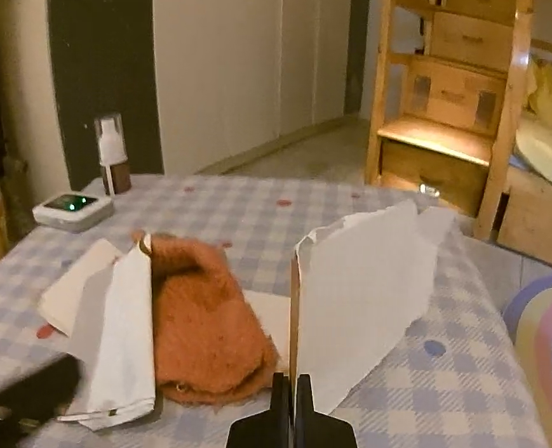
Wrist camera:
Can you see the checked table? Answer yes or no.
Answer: Yes
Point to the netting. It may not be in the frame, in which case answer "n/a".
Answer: n/a
